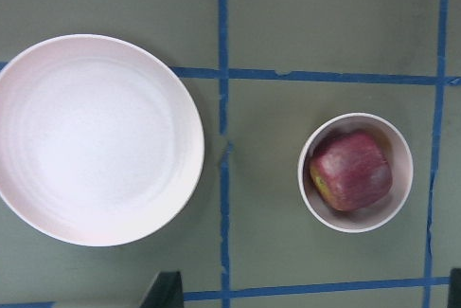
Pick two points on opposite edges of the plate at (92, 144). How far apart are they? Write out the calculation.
True span ≈ 19.5 cm
Opposite edges: (45, 232), (137, 47)
Apparent span = √((137 − 45)² + (232 − 47)²) = 207 px
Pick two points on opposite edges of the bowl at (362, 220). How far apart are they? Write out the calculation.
True span ≈ 12.1 cm
Opposite edges: (354, 113), (354, 232)
Apparent span = 232 − 113 = 119 px
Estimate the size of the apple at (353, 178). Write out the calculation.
True span ≈ 7.6 cm
Opposite edges: (332, 136), (367, 205)
Apparent span = √((367 − 332)² + (205 − 136)²) = 77 px
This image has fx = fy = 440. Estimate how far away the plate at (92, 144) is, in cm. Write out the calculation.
Depth = focal length × true span ÷ apparent span = 440 × 19.5 ÷ 207 = 41.4 cm
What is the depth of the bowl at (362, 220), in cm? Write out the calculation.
Depth = focal length × true span ÷ apparent span = 440 × 12.1 ÷ 119 = 44.7 cm
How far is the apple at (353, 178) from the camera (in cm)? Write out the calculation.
Depth = focal length × true span ÷ apparent span = 440 × 7.6 ÷ 77 = 43.4 cm
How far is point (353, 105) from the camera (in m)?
0.486
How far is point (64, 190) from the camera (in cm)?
43.5
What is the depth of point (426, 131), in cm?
50.6
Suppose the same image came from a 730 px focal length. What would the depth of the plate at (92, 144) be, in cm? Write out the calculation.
Depth = focal length × true span ÷ apparent span = 730 × 19.5 ÷ 207 = 68.8 cm
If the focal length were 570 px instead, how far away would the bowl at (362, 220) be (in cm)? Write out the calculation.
Depth = focal length × true span ÷ apparent span = 570 × 12.1 ÷ 119 = 58.0 cm
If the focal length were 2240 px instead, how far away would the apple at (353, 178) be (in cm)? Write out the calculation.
Depth = focal length × true span ÷ apparent span = 2240 × 7.6 ÷ 77 = 221.1 cm
